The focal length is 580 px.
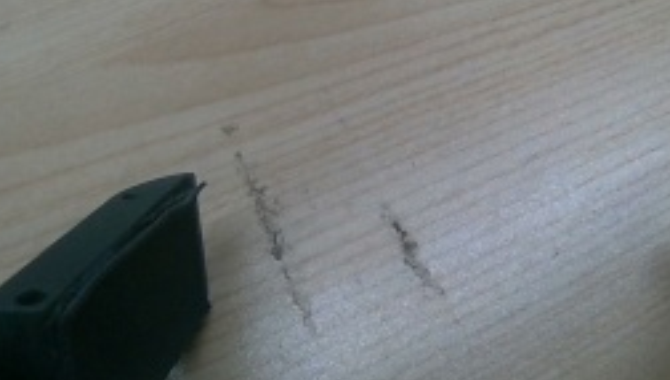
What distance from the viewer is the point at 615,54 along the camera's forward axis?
113mm

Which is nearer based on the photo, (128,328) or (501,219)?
(128,328)

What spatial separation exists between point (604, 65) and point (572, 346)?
5.8 cm

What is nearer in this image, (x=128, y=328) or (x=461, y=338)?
(x=128, y=328)

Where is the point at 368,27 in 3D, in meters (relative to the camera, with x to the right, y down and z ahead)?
(0.007, -0.035, 0.122)

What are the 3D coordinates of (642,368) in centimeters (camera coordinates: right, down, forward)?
(5.0, 2.9, 9.1)

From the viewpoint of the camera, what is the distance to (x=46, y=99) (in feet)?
0.399

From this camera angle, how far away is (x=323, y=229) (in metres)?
0.105

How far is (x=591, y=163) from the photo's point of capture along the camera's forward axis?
0.344 feet

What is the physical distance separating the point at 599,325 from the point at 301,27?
0.083 metres

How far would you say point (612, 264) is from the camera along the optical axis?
97mm

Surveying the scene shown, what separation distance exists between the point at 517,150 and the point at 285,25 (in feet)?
0.182

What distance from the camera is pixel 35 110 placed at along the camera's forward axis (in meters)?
0.121

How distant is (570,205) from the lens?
10.2cm

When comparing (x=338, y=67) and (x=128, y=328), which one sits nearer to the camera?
(x=128, y=328)

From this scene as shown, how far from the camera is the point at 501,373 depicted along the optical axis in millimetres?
93

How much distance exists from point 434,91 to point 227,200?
1.79 inches

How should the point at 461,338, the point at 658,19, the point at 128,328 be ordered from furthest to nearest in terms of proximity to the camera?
1. the point at 658,19
2. the point at 461,338
3. the point at 128,328

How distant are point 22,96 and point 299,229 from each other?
6.5 centimetres

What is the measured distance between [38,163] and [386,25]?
0.074m

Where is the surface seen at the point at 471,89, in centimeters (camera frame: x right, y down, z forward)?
(2.8, -2.0, 11.3)

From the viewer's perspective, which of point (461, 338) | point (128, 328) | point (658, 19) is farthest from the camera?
point (658, 19)

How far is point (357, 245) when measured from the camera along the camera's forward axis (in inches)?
4.08
